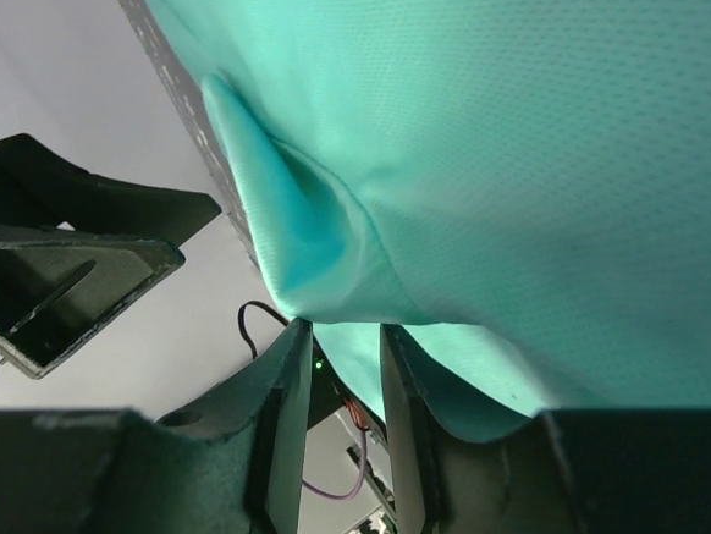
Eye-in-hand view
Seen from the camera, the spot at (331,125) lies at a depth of 5.4 in.
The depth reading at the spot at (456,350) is 6.3 in.
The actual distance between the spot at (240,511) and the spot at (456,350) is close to 4.4 in.
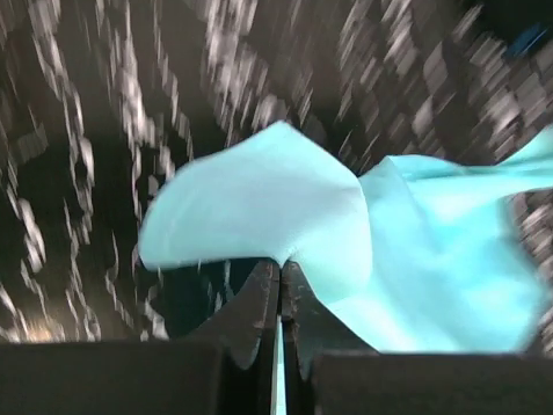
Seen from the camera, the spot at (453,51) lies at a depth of 24.0 in.
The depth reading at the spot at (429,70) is 23.2 in.
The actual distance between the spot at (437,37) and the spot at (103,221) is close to 19.1 in.
